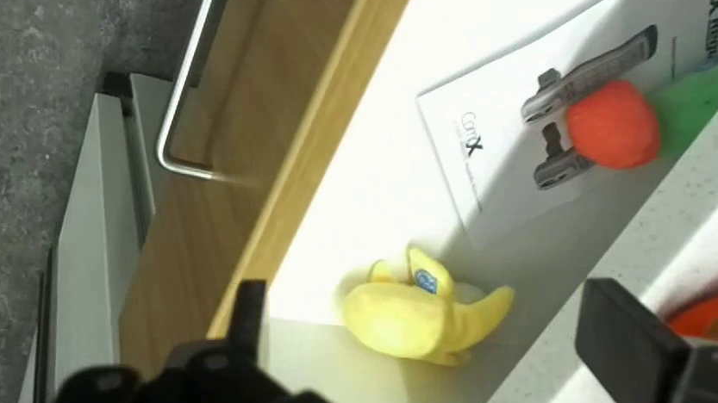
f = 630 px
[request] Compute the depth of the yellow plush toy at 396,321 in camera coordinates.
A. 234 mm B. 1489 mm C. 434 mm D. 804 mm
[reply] C.
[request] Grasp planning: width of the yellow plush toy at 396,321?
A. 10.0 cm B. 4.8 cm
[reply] A.
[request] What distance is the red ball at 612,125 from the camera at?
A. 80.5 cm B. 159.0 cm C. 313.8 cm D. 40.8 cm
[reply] D.
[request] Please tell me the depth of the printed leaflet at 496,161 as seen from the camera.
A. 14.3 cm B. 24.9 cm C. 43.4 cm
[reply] C.
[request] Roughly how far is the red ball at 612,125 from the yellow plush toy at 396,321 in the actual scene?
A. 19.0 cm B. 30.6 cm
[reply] A.
